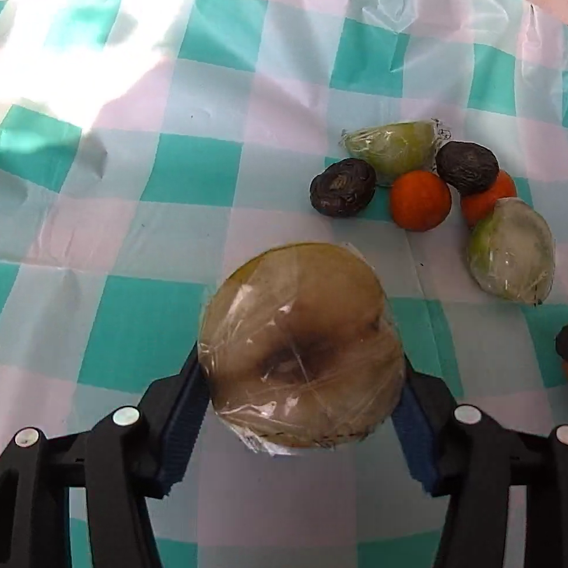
Which side of the green fruit @ (512,259), left or right from the camera's view, can a gripper come in from sideways with no risk of bumping the dark round fruit @ (344,188)?
right
If someone looked at this image through the back of the sheet, on which side of the dark round fruit @ (344,188) would they see the green fruit @ (512,259), left or right?
left
